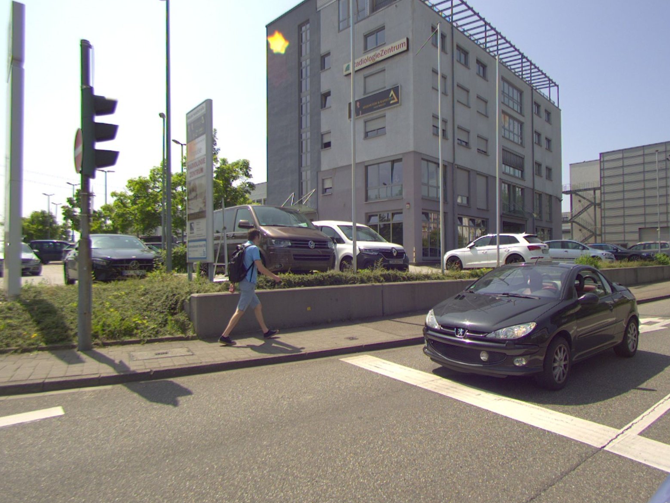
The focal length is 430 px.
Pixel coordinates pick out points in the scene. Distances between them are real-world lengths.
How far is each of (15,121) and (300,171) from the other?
26.9m

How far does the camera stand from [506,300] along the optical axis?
507cm

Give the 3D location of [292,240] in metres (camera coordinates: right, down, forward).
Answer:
(-0.92, -0.22, 9.37)

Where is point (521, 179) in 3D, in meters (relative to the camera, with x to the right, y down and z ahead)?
(16.74, -6.24, 37.66)

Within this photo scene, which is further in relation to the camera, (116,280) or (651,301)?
(651,301)

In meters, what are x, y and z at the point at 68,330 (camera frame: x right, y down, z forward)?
(-3.76, 1.08, 6.26)

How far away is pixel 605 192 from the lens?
194 ft

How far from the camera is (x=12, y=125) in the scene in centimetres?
747

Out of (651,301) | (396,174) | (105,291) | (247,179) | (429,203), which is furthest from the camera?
(396,174)

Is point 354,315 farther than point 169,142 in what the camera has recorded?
No

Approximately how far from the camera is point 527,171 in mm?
38632

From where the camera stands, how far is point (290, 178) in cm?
3470

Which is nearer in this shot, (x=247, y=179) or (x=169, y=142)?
(x=169, y=142)

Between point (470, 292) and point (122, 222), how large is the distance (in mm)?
25800

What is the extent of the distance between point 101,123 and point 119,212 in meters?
22.8

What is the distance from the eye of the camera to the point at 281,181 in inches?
1398

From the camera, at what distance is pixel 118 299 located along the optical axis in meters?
7.79

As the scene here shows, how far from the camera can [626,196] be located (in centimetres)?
5705

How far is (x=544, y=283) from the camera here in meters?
6.87

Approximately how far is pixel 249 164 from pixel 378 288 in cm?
1440

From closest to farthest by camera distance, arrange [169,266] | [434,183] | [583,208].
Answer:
[169,266] < [434,183] < [583,208]

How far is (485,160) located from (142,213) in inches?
966

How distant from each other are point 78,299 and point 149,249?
5.20 m
